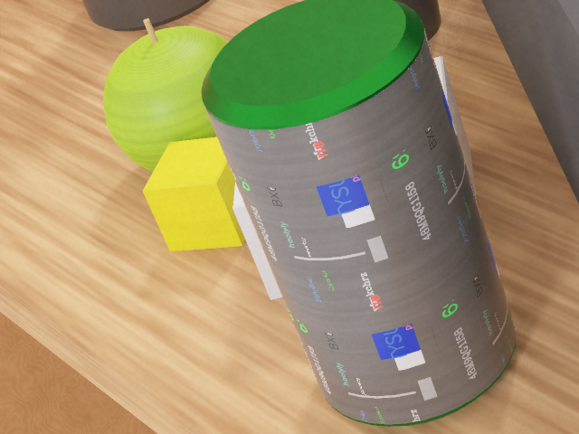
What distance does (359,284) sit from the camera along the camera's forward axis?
1.449 feet

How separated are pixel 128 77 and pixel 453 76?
0.441 feet

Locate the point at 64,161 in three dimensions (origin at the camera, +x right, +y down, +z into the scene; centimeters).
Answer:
(-10.0, -2.5, 68.3)

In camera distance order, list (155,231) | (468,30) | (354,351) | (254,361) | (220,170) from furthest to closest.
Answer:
(468,30)
(155,231)
(220,170)
(254,361)
(354,351)

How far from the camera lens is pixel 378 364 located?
460mm

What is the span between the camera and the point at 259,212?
44.3 centimetres

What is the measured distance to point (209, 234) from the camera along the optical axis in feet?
1.923

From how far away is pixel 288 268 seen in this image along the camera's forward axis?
45.0 cm

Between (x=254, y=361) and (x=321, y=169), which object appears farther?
(x=254, y=361)

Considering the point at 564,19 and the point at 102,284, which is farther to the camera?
the point at 102,284

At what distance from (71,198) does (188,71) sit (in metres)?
0.089

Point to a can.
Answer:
(364, 206)

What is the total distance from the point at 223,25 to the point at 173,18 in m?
0.032

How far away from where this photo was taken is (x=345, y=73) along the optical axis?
41.5cm

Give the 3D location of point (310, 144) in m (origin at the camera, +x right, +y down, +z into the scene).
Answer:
(0.006, -0.020, 0.414)

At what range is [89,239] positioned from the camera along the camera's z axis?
0.625m

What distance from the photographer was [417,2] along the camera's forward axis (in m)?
0.654
